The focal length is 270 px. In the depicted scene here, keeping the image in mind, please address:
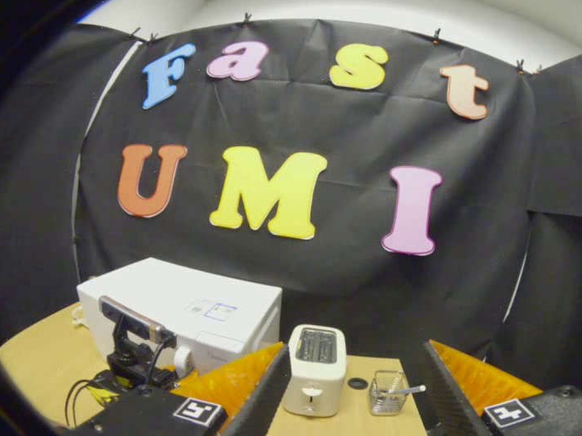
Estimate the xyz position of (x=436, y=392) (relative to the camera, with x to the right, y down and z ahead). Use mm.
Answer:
(64, 94, 83)

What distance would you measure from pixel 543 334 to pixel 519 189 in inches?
21.90

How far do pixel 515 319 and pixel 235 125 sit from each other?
47.63 inches

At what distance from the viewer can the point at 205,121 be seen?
859 mm

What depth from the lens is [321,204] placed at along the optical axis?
80.1 cm

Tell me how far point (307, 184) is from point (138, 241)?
68.7 cm

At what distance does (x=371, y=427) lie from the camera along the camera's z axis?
14.08 inches

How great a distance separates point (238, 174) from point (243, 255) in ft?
0.98

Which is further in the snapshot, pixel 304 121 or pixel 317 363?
pixel 304 121

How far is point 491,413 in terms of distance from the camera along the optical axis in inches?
1.64

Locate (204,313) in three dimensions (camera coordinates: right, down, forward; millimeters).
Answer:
(-172, 194, 448)

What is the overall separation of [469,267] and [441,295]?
0.14 m

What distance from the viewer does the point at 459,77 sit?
0.69m

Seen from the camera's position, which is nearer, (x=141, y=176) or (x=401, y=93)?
(x=401, y=93)

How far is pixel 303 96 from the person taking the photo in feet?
2.67

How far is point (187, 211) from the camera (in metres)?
0.86

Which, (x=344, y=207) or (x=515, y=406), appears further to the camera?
(x=344, y=207)

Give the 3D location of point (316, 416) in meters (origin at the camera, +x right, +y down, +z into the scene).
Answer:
(0.024, 0.471, 0.403)

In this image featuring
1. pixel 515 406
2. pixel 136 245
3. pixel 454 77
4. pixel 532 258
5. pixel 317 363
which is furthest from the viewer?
pixel 136 245

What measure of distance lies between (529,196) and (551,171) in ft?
0.46

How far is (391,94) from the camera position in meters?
0.76

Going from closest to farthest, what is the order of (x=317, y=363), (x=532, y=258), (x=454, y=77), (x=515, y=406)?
1. (x=515, y=406)
2. (x=317, y=363)
3. (x=532, y=258)
4. (x=454, y=77)

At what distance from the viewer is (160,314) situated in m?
0.41
